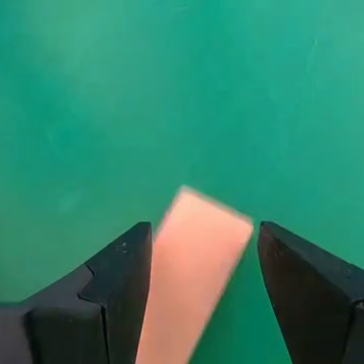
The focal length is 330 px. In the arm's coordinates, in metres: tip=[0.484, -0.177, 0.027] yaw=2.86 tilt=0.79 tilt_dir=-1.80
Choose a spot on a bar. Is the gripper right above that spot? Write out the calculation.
Bar: at (192, 265)
Going straight down, the gripper lands at: (204, 245)
Offset right in the image ≈ -0.004 m
Offset up in the image ≈ -0.006 m
Image right, in the arm's axes = (cos(yaw), sin(yaw)) = (cos(2.86), sin(2.86)) = (-0.961, 0.278)
Image up, in the arm's axes = (-sin(yaw), cos(yaw)) = (-0.278, -0.961)
Move = offset right × image right + offset up × image up = -0.004 × (-0.961, 0.278) + (-0.006) × (-0.278, -0.961) = (0.006, 0.005) m
New position = tip + move = (0.484, -0.177) + (0.006, 0.005) = (0.490, -0.172) m
Distance to move = √(0.006² + 0.005²) = 0.008 m
Lined up (within 0.02 m)? 0.008 < 0.02, so yes
